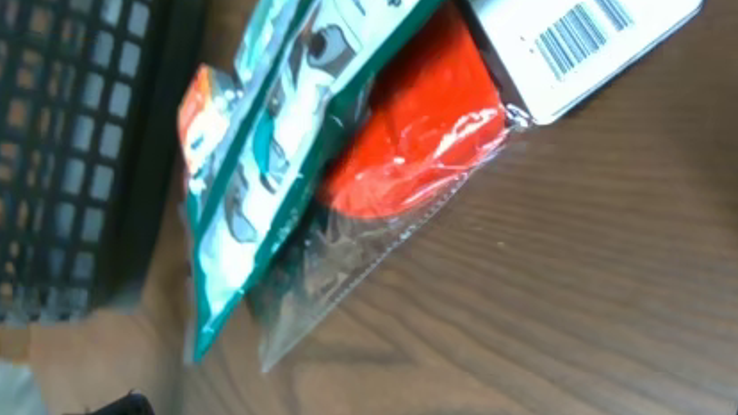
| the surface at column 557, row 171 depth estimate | 20.6 cm |
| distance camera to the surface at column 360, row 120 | 26.7 cm |
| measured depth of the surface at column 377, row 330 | 27.0 cm |
